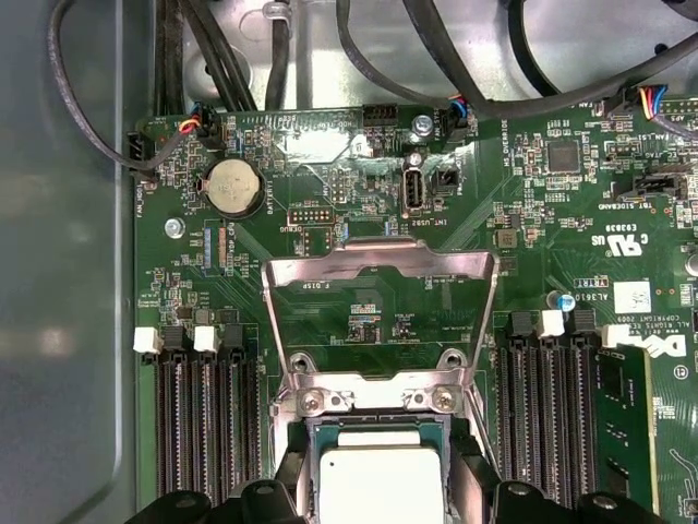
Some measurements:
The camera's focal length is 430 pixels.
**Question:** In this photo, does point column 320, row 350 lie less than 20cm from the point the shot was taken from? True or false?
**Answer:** true

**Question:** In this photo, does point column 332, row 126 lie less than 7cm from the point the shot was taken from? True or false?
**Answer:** false

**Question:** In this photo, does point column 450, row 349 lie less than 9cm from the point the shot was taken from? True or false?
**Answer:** false

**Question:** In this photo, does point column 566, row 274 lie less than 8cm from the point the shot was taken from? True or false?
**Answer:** false

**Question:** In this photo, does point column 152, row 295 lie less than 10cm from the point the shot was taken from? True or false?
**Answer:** false

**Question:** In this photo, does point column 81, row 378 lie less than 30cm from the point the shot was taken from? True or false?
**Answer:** true

